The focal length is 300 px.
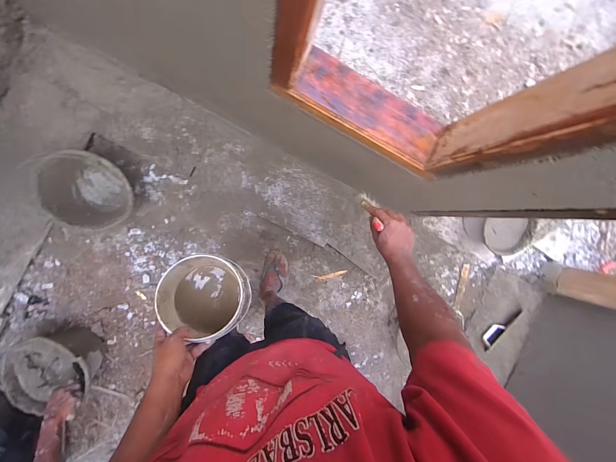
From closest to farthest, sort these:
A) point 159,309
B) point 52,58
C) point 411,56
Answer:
1. point 159,309
2. point 52,58
3. point 411,56

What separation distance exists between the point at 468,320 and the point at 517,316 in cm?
26.6

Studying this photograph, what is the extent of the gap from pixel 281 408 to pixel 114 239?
1232 millimetres

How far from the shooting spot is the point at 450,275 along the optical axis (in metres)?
1.53

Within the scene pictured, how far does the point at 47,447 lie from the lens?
0.95 m

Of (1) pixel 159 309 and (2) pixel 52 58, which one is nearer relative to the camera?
(1) pixel 159 309

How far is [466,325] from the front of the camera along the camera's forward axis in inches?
60.90

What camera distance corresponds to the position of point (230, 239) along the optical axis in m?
1.36

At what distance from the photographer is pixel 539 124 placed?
1.550ft

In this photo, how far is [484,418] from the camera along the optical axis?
0.26 metres

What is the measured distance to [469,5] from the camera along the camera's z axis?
53.70 inches

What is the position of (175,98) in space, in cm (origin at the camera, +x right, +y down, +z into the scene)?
(-52.8, -52.7, 119.2)

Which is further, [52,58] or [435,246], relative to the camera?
[435,246]

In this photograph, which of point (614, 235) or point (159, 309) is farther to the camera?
point (614, 235)

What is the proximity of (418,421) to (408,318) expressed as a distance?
28.1 centimetres

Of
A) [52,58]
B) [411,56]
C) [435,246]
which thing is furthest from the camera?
[435,246]

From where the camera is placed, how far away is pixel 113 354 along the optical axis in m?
1.31

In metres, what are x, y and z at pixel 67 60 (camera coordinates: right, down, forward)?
(-0.899, -0.638, 1.123)

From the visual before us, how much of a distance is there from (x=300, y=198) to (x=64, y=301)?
42.76 inches

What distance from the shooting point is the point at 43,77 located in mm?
1130

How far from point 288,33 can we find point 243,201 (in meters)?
0.86

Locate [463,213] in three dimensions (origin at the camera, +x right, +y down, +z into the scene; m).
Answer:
(0.545, -0.060, 1.053)

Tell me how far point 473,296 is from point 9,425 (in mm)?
2036
